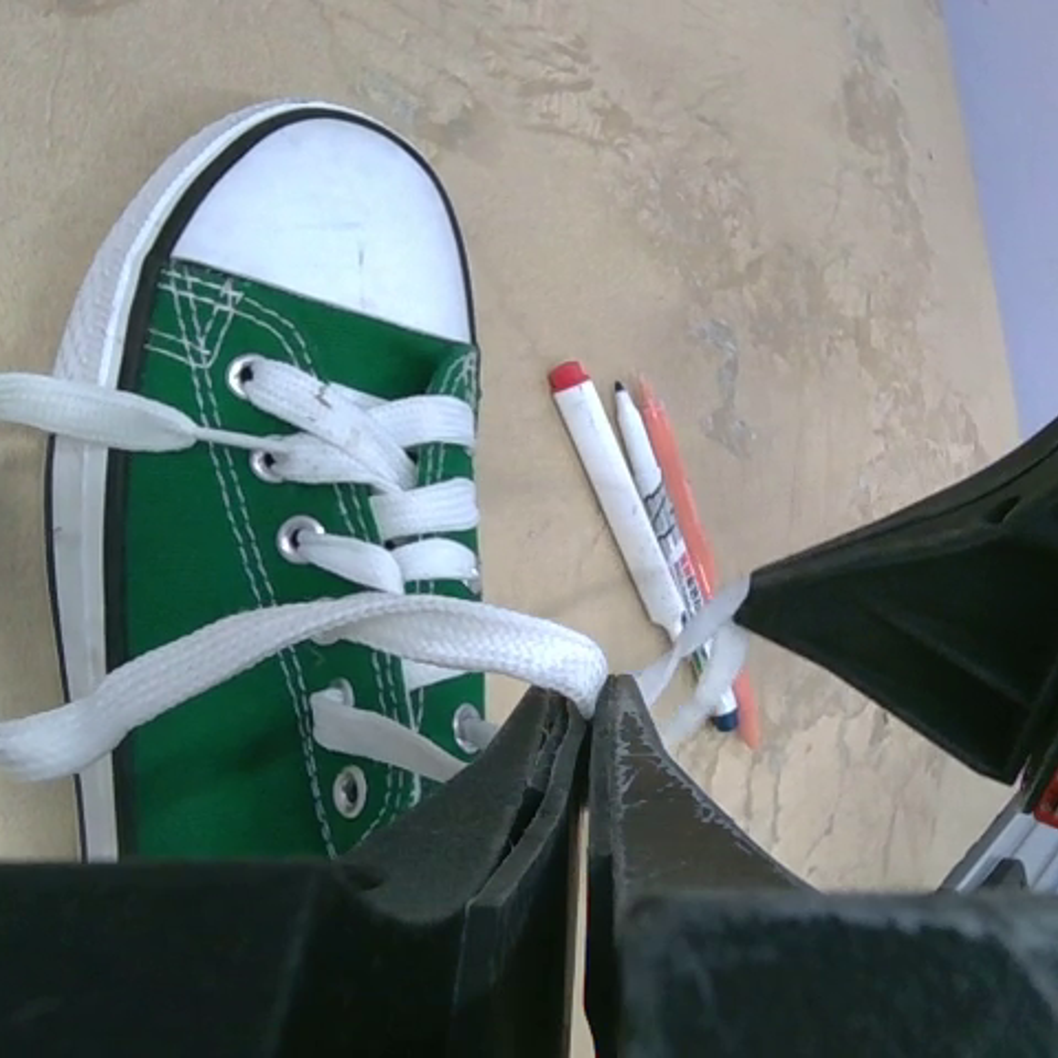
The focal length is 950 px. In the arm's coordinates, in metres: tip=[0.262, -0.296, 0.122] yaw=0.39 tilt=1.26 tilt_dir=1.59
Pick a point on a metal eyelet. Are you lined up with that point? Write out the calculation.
Metal eyelet: at (298, 527)
Going straight down, the gripper lands at: (396, 713)
Gap right in the picture ~ -0.017 m
Gap up in the picture ~ 0.035 m
Picture right, in the arm's axes = (cos(yaw), sin(yaw)) = (cos(0.39), sin(0.39)) = (0.925, 0.380)
Picture up, in the arm's axes = (-sin(yaw), cos(yaw)) = (-0.380, 0.925)
Move = gap right * picture right + gap up * picture up = -0.017 * (0.925, 0.380) + 0.035 * (-0.380, 0.925) = (-0.029, 0.026) m
Goal = tip + move = (0.262, -0.296) + (-0.029, 0.026) = (0.233, -0.270) m
Distance to move = sqrt((-0.029)**2 + 0.026**2) = 0.039 m
Lined up (within 0.02 m)? 0.039 >= 0.02, so no
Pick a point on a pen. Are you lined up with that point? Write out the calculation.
Pen: at (635, 441)
Going straight down, the gripper lands at: (396, 713)
Gap right in the picture ~ 0.121 m
Gap up in the picture ~ 0.100 m
Picture right, in the arm's axes = (cos(yaw), sin(yaw)) = (cos(0.39), sin(0.39)) = (0.925, 0.380)
Picture up, in the arm's axes = (-sin(yaw), cos(yaw)) = (-0.380, 0.925)
Move = gap right * picture right + gap up * picture up = 0.121 * (0.925, 0.380) + 0.100 * (-0.380, 0.925) = (0.074, 0.138) m
Goal = tip + move = (0.262, -0.296) + (0.074, 0.138) = (0.336, -0.158) m
Distance to move = sqrt(0.074**2 + 0.138**2) = 0.157 m
Lined up (within 0.02 m)? 0.157 >= 0.02, so no
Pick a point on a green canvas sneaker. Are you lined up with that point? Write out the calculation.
Green canvas sneaker: at (214, 574)
Going straight down, the gripper lands at: (396, 713)
Gap right in the picture ~ -0.029 m
Gap up in the picture ~ 0.025 m
Picture right, in the arm's axes = (cos(yaw), sin(yaw)) = (cos(0.39), sin(0.39)) = (0.925, 0.380)
Picture up, in the arm's axes = (-sin(yaw), cos(yaw)) = (-0.380, 0.925)
Move = gap right * picture right + gap up * picture up = -0.029 * (0.925, 0.380) + 0.025 * (-0.380, 0.925) = (-0.036, 0.012) m
Goal = tip + move = (0.262, -0.296) + (-0.036, 0.012) = (0.226, -0.284) m
Distance to move = sqrt((-0.036)**2 + 0.012**2) = 0.038 m
Lined up (within 0.02 m)? 0.038 >= 0.02, so no
